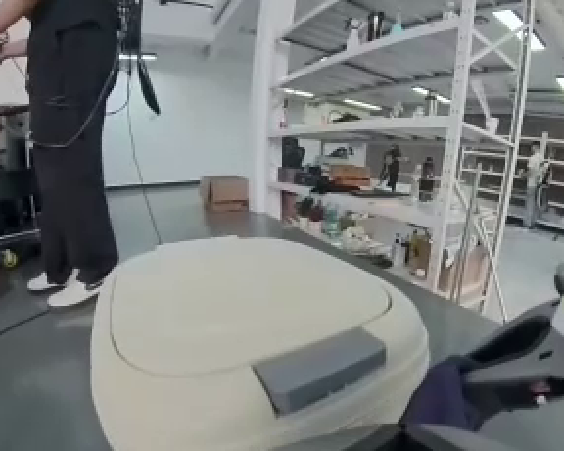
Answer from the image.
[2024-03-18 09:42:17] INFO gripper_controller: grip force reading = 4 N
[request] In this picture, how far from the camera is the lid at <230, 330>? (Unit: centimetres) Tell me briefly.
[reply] About 16.4 cm.
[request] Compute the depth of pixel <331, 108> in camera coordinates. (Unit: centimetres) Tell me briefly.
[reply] Close to 213.3 cm.
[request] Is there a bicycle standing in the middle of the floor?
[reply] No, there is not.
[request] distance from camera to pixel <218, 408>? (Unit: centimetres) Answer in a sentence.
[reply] That's 11.5 cm.
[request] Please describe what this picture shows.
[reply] The picture shows a cream-coloured container with a grey latch in the foreground of a large indoor workspace, with white storage shelves on the right and a person in dark clothing on the left.
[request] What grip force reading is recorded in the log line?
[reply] The recorded grip force reading is 4 N.
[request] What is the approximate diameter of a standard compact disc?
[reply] About 12 centimetres.
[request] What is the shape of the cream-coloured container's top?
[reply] It is roughly rectangular with rounded corners.
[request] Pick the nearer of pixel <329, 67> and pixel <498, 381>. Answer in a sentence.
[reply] Pixel <498, 381> is the nearer one.
